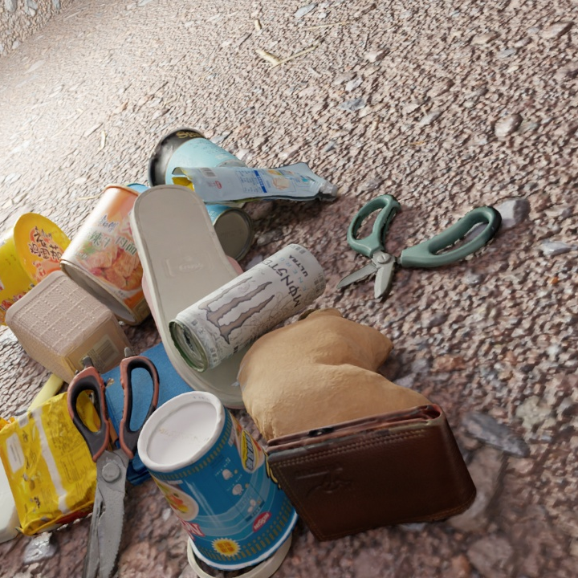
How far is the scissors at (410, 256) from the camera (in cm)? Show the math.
Edge pixels: (346, 233), (497, 232)
Actual span parallel to the image plane: about 15.3 cm
Apparent span = sqrt((497 - 346)^2 + (233 - 232)^2) = 151 px
Focal length: about 740 px
Depth = focal length * actual span / apparent span = 740 * 15.3 / 151 = 75.0 cm
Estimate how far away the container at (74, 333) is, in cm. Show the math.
Edge pixels: (28, 291), (108, 371)
Actual span parallel to the image plane: about 12.9 cm
Apparent span = sqrt((108 - 28)^2 + (371 - 291)^2) = 113 px
Depth = focal length * actual span / apparent span = 740 * 12.9 / 113 = 84.5 cm
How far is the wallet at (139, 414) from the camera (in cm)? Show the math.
Edge pixels: (116, 367), (148, 479)
Actual span parallel to the image plane: about 11.4 cm
Apparent span = sqrt((148 - 116)^2 + (479 - 367)^2) = 116 px
Depth = focal length * actual span / apparent span = 740 * 11.4 / 116 = 72.7 cm
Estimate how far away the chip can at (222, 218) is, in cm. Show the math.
Edge pixels: (130, 183), (242, 259)
Actual span parallel to the image plane: about 17.3 cm
Apparent span = sqrt((242 - 130)^2 + (259 - 183)^2) = 135 px
Depth = focal length * actual span / apparent span = 740 * 17.3 / 135 = 94.8 cm
